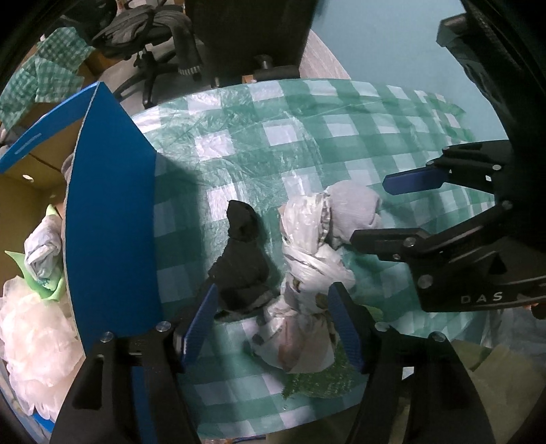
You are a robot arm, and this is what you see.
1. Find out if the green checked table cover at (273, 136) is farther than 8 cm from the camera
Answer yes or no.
Yes.
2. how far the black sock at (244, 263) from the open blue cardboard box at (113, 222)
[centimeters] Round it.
9 cm.
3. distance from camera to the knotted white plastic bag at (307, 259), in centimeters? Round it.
14 cm.
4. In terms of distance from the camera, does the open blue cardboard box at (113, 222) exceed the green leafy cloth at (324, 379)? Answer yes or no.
No.
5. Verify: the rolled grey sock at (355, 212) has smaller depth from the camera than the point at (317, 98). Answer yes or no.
Yes.
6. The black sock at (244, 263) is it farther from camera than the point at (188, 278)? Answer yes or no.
No.
